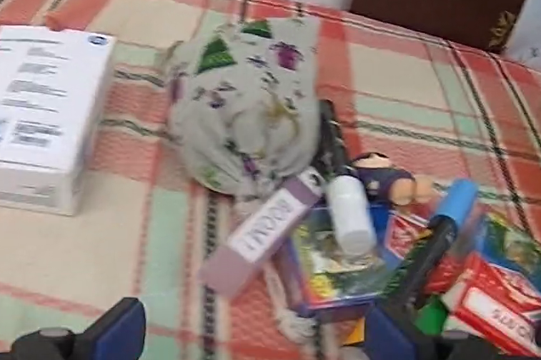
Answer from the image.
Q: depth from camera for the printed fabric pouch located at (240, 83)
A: 0.264 metres
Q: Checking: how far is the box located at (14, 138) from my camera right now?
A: 0.226 metres
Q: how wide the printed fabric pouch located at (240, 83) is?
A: 0.079 metres
